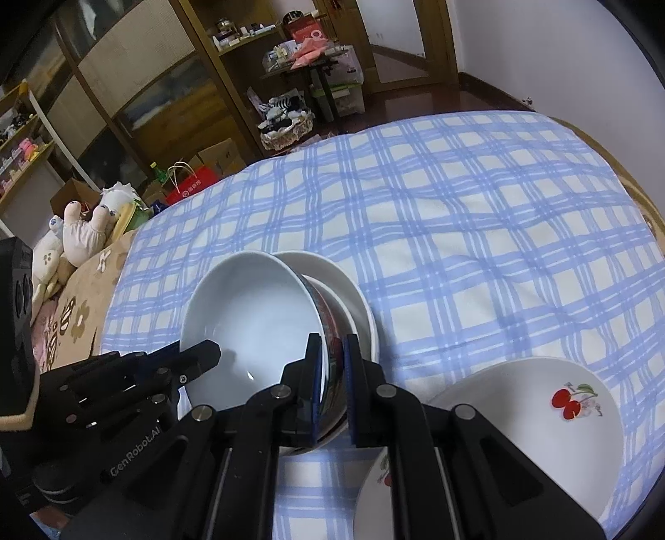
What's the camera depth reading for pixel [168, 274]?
Roughly 32.8 cm from the viewpoint.
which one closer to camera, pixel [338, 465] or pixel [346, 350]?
Pixel [346, 350], it seems.
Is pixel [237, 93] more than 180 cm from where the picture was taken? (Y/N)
N.
